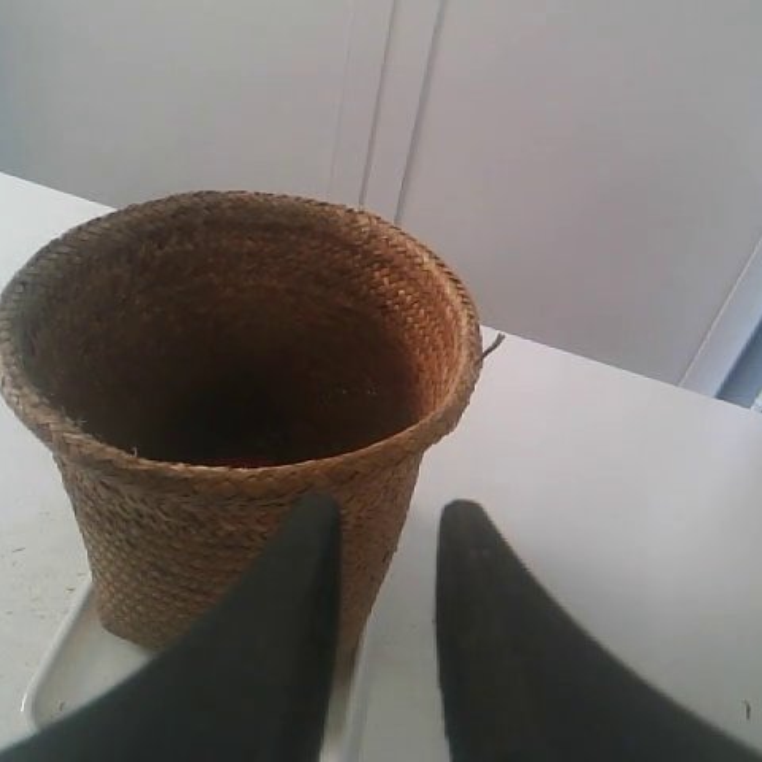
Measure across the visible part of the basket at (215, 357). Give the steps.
Real size ≈ 19.6 cm
Edge pixels: (16, 415), (452, 426)
Apparent size = √((452 − 16)² + (426 − 415)²) = 436 px
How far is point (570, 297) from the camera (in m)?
1.220
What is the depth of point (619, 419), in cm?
79.1
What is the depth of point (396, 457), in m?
0.353
